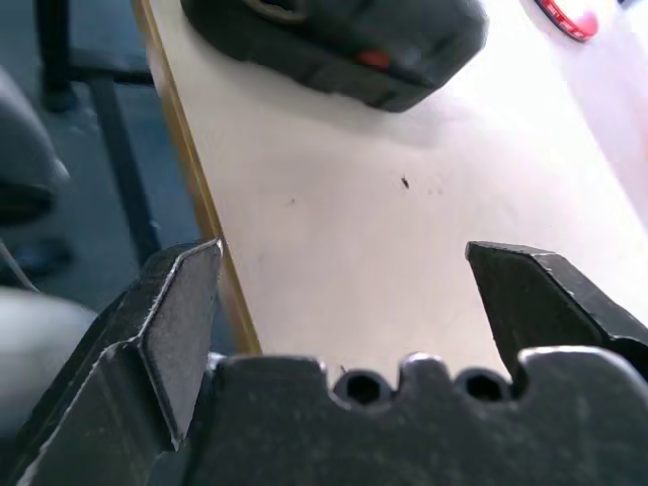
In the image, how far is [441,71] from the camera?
0.644 feet

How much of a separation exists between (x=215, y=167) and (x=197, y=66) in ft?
0.154

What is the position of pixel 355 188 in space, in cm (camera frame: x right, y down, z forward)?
(1.7, -2.4, 18.0)

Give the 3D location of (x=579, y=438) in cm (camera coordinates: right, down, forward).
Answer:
(2.9, 2.2, 4.4)

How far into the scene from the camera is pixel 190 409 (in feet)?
0.235

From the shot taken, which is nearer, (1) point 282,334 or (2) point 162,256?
(2) point 162,256

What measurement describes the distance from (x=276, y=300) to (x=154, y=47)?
112 mm

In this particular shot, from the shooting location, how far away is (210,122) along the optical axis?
155mm

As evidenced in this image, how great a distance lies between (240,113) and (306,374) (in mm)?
133

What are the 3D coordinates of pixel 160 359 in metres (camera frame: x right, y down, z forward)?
(-0.025, 0.018, 0.062)

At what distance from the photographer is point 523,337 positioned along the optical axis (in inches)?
3.12

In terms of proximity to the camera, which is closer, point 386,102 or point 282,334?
point 282,334

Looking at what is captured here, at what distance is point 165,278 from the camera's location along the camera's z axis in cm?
7.1

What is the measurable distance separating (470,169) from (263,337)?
157 mm

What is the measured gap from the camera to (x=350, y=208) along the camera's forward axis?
175 mm

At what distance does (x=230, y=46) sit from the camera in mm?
169

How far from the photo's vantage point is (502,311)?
0.088 m

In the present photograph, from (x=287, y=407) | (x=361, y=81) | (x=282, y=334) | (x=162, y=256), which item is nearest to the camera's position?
(x=287, y=407)

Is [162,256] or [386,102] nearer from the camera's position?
[162,256]

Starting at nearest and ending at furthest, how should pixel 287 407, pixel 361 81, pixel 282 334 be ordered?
pixel 287 407, pixel 282 334, pixel 361 81

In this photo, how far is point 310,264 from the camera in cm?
15.5

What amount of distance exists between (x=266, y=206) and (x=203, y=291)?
7.0 cm

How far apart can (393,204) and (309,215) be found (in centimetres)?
4.8
